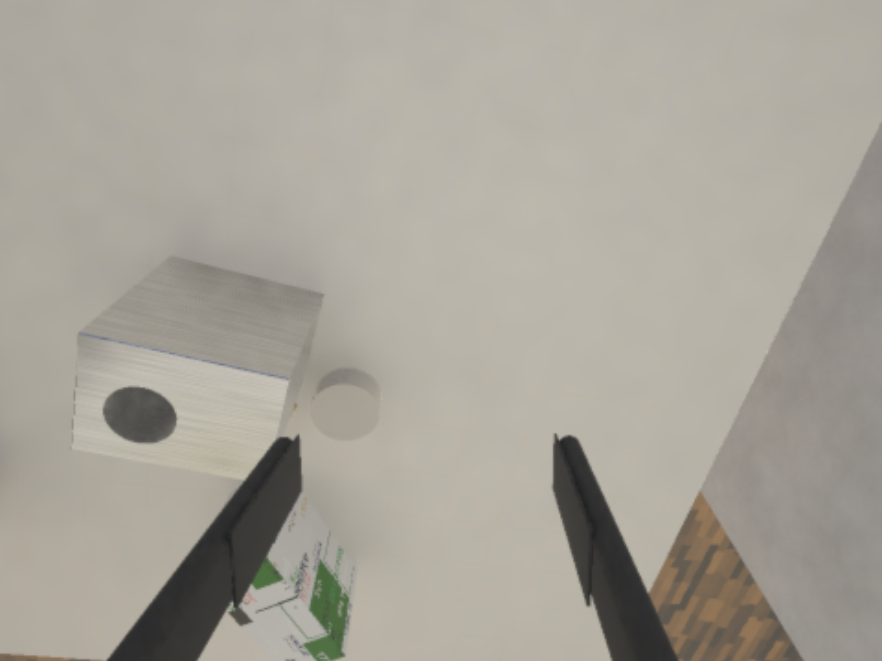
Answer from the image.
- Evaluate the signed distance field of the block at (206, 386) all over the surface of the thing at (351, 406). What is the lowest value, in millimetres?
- 8 millimetres
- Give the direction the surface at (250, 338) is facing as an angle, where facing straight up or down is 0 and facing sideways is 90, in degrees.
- 90°
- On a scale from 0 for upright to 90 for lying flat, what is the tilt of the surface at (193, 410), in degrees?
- 90°
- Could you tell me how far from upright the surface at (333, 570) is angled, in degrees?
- 0°
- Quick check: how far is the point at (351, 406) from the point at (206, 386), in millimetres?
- 93 millimetres
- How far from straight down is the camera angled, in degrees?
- 28°
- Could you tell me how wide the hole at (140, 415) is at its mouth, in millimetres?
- 27 millimetres
